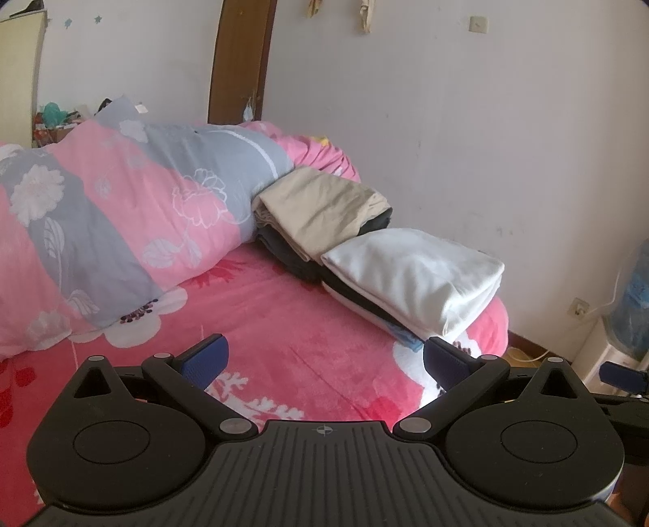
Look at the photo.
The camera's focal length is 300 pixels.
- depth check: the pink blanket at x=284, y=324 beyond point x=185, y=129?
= No
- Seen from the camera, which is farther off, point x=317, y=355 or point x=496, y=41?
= point x=496, y=41
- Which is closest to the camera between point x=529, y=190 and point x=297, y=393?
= point x=297, y=393
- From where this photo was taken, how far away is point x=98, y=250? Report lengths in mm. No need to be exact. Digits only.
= 339
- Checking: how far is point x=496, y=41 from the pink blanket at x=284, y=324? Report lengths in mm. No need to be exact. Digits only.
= 1358
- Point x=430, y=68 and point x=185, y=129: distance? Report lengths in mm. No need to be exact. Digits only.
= 1115
